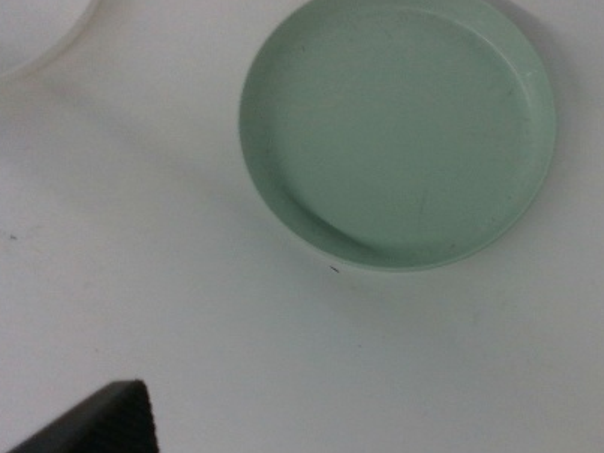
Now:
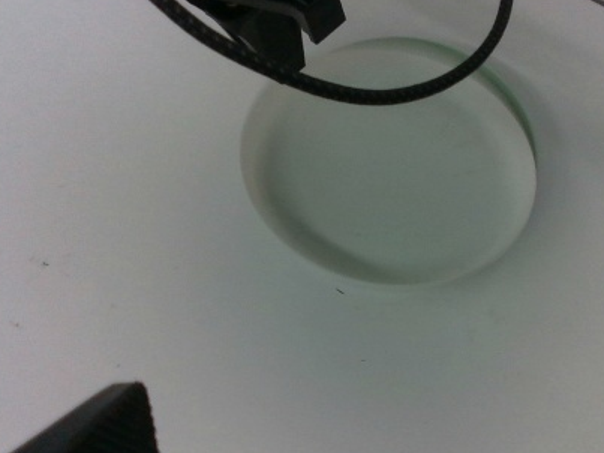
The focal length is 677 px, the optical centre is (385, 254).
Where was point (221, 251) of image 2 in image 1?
[203, 224]
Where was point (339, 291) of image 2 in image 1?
[333, 269]
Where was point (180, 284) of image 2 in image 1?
[161, 261]
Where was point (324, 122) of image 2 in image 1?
[315, 73]
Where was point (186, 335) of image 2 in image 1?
[169, 317]
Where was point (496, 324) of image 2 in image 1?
[504, 306]
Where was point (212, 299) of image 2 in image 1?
[195, 277]
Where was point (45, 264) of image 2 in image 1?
[14, 239]
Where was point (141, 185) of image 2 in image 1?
[114, 148]
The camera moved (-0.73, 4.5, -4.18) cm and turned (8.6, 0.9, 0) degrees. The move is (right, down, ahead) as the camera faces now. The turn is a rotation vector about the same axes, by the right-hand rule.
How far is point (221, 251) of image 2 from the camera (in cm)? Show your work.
Match in image 1: (203, 224)
Lens distortion: small
With the camera's turn undone = (203, 224) rotated by (-8.6, -0.9, 0) degrees = (191, 326)
Parallax in y = 326 - 251 = 75 px
Pixels from centre = 326 - 254 = 72 px
Depth = (focal length × move down - pixels from centre × move ahead) / parallax = (677 × 4.5 - 72 × (-4.18)) / 75 = (3046.5 - (-300.96)) / 75 = 3347.46 / 75 = 44.6 cm
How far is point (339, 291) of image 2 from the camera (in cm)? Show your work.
Match in image 1: (333, 269)
Lens distortion: small
With the camera's turn undone = (333, 269) rotated by (-8.6, -0.9, 0) degrees = (321, 372)
Parallax in y = 372 - 291 = 81 px
Pixels from centre = 372 - 254 = 118 px
Depth = (focal length × move down - pixels from centre × move ahead) / parallax = (677 × 4.5 - 118 × (-4.18)) / 81 = (3046.5 - (-493.24)) / 81 = 3539.74 / 81 = 43.7 cm
